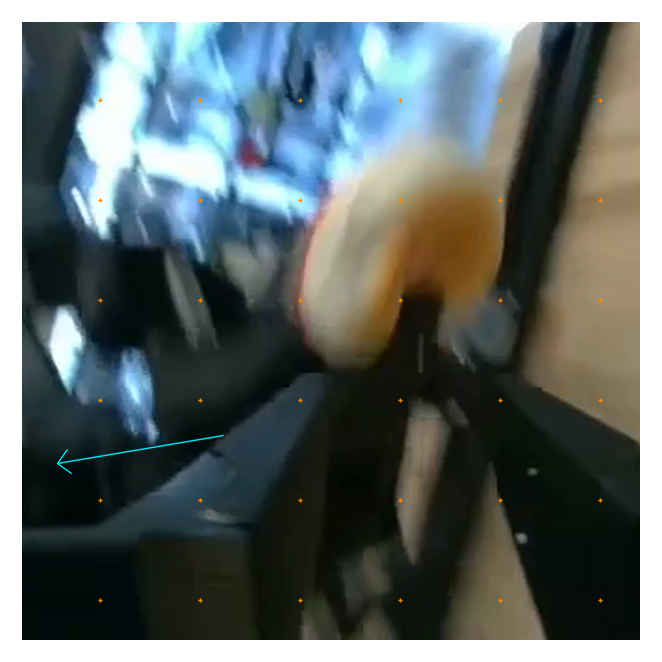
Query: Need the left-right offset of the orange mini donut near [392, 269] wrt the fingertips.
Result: For the fingers to line up with the orange mini donut near [392, 269], the hand should shift 0.4 centimeters to the left.
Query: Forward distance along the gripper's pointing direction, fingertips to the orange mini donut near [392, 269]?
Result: The forward distance from the fingertips along the gripper's pointing direction to the orange mini donut near [392, 269] is 2.7 centimeters.
